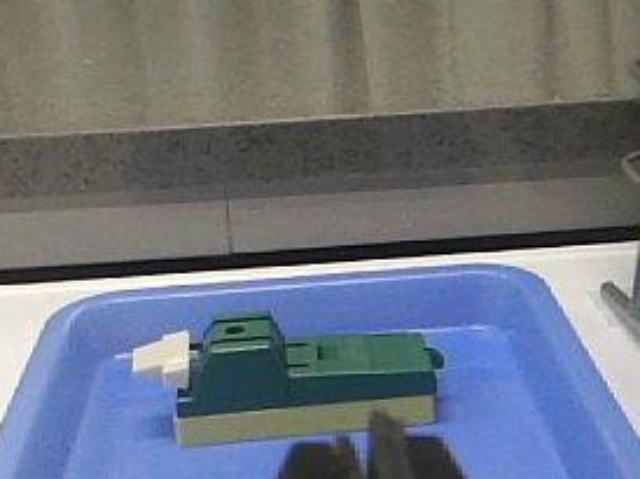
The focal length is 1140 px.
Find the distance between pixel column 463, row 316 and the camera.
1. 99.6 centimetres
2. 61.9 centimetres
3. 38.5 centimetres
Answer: 2. 61.9 centimetres
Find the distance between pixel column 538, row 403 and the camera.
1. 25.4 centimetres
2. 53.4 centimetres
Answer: 2. 53.4 centimetres
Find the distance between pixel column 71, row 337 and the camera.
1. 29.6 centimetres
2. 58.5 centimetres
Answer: 2. 58.5 centimetres
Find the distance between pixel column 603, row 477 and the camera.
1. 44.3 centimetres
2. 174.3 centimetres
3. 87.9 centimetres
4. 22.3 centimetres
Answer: 1. 44.3 centimetres
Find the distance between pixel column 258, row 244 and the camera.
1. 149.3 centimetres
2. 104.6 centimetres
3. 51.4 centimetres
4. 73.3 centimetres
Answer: 4. 73.3 centimetres
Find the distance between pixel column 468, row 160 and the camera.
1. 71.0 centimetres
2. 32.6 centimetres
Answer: 1. 71.0 centimetres
